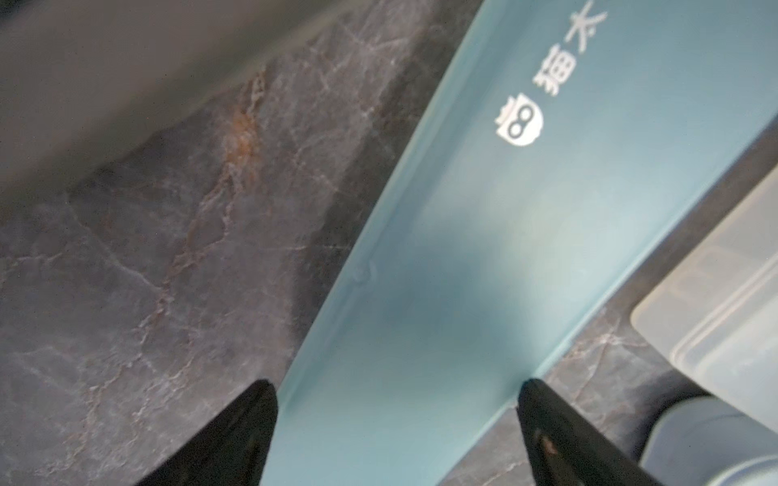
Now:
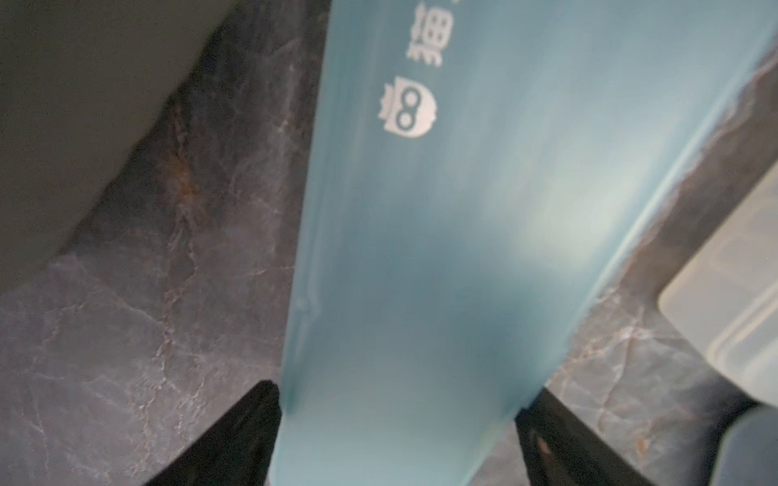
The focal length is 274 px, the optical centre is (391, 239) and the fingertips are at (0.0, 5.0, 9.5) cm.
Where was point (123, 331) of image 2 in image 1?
[102, 293]
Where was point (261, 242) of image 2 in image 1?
[310, 218]
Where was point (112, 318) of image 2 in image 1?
[93, 277]
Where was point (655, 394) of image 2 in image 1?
[613, 391]
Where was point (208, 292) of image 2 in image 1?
[231, 261]
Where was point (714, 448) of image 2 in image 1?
[644, 439]
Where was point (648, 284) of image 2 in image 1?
[626, 301]
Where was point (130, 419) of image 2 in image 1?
[71, 403]
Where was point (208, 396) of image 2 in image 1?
[192, 377]
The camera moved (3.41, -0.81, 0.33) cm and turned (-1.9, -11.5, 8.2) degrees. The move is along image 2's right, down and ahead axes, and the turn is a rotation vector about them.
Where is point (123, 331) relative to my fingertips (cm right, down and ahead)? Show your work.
Same point in image 1: (102, 293)
Lens distortion: small
Without the rotation = (102, 293) rotated by (1.9, 11.5, -8.2) degrees = (208, 306)
Shift in x = 208 - 123 = 85 px
Pixels from centre = 208 - 391 = -183 px
Depth = (focal length * move right - pixels from centre * move ahead) / shift = (274 * 3.41 - (-183) * 0.33) / 85 = (934.34 - (-60.39)) / 85 = 994.73 / 85 = 11.7 cm
Right of the camera ≈ -11.5 cm
Down from the camera ≈ 3.7 cm
Offset = (right, down, depth) - fingertips = (-11.5, 3.7, 11.7) - (0.0, 5.0, 9.5) = (-11.5, -1.3, 2.2) cm
Would the fingertips close on that exact spot? no
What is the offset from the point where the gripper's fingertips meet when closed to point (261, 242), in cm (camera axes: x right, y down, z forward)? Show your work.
Same point in image 1: (310, 218)
Lens distortion: small
Without the rotation = (310, 218) rotated by (1.9, 11.5, -8.2) degrees = (364, 217)
Shift in x = 364 - 261 = 103 px
Pixels from centre = 364 - 391 = -27 px
Depth = (focal length * move right - pixels from centre * move ahead) / shift = (274 * 3.41 - (-27) * 0.33) / 103 = (934.34 - (-8.91)) / 103 = 943.25 / 103 = 9.2 cm
Right of the camera = (x - centre x) * depth / focal length = (261 - 391) * 9.2 / 274 = -4.4 cm
Down from the camera = (y - centre y) * depth / focal length = (242 - 239) * 9.2 / 274 = 0.1 cm
Offset = (right, down, depth) - fingertips = (-4.4, 0.1, 9.2) - (0.0, 5.0, 9.5) = (-4.4, -4.9, -0.3) cm
Would the fingertips close on that exact spot? no
